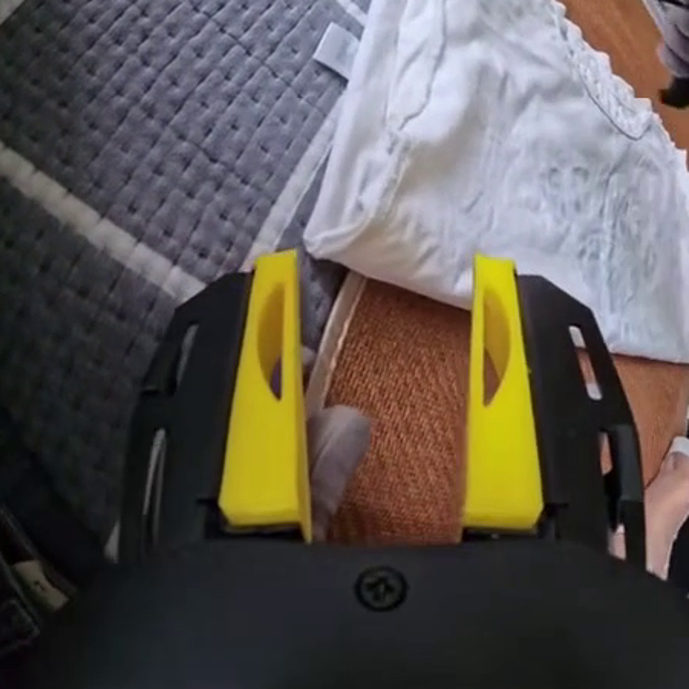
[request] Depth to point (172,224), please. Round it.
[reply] 23 cm
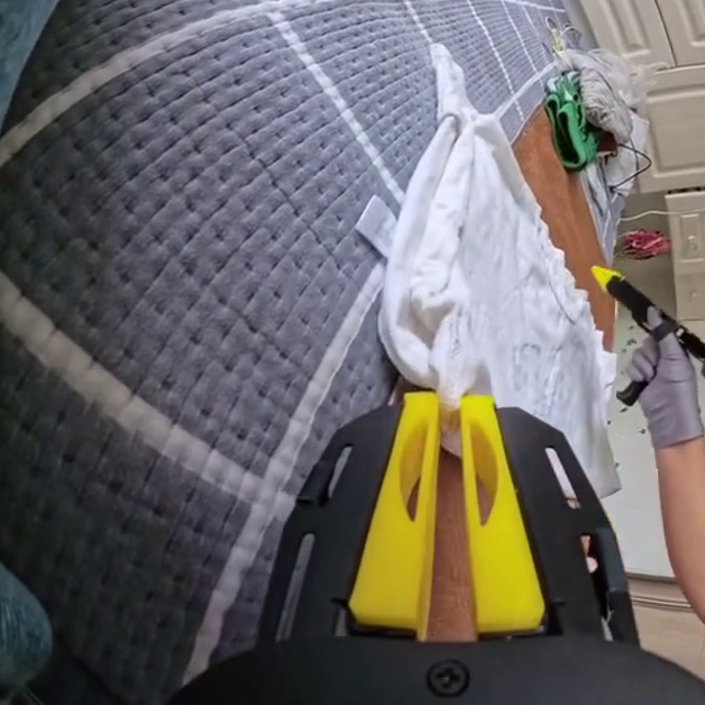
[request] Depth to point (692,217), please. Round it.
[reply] 137 cm
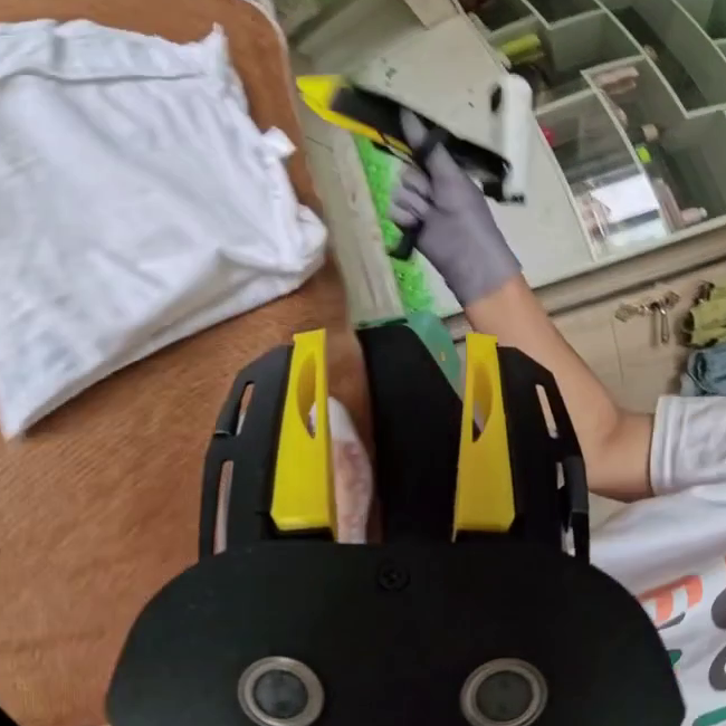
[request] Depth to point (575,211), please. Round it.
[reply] 118 cm
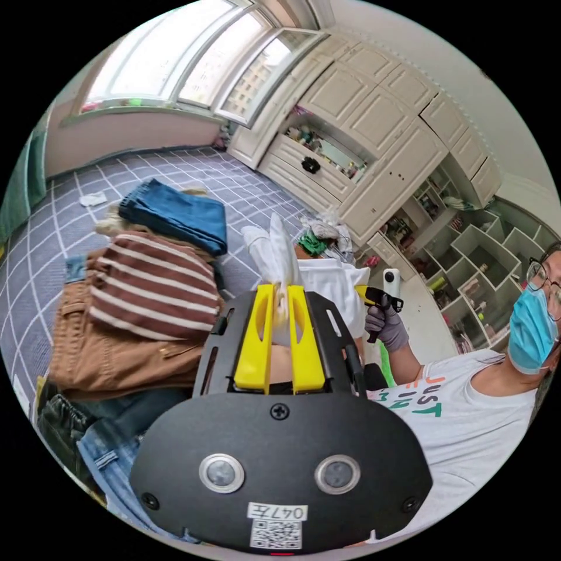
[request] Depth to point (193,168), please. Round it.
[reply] 140 cm
